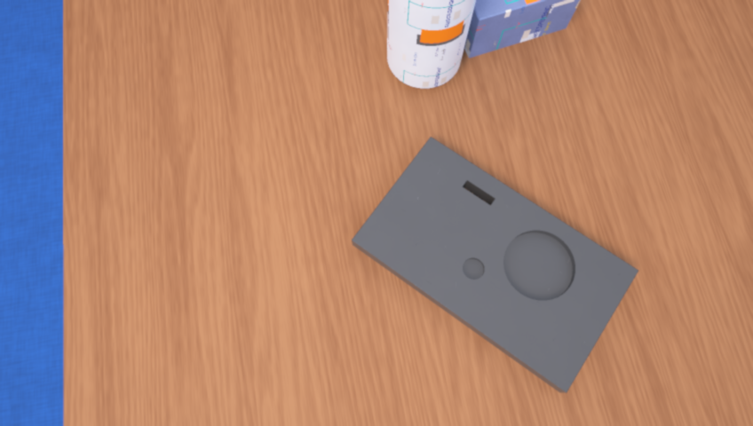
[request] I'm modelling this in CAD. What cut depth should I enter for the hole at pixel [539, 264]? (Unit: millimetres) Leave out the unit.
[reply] 5
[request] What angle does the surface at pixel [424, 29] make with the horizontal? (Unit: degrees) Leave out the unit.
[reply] 90
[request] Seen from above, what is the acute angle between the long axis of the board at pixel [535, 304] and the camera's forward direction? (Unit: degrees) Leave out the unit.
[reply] 52
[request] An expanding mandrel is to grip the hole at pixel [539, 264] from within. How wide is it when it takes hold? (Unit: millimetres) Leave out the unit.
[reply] 44
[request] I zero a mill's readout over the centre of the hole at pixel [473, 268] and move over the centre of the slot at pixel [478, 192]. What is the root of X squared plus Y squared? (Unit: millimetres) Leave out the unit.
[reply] 50
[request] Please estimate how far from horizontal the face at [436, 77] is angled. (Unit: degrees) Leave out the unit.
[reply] 90
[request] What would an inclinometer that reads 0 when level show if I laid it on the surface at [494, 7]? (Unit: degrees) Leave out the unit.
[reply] 0
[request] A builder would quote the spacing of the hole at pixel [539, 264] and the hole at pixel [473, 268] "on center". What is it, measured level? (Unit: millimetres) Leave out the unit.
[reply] 41
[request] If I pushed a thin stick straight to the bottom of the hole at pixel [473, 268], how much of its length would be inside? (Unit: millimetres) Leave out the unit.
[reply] 3
